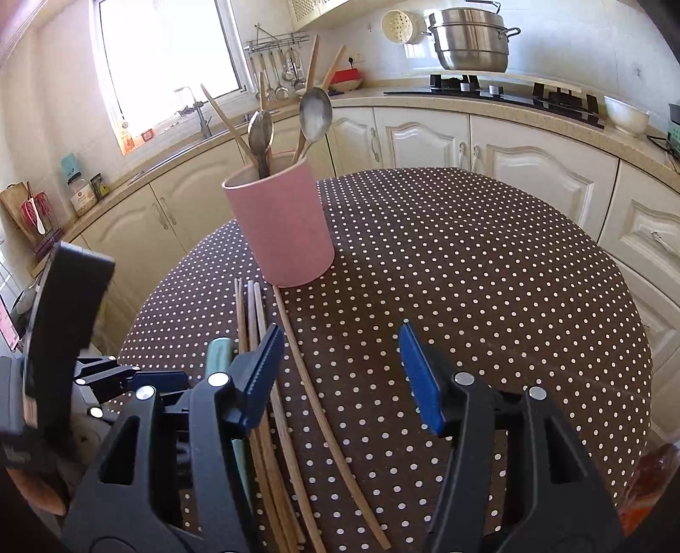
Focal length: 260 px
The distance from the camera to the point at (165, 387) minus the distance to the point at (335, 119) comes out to -920 millimeters.
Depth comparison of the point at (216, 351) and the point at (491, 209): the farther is the point at (491, 209).
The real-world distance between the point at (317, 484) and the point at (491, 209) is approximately 326 millimeters.
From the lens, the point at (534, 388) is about 62 millimeters away.
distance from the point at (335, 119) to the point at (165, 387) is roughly 1186 millimeters
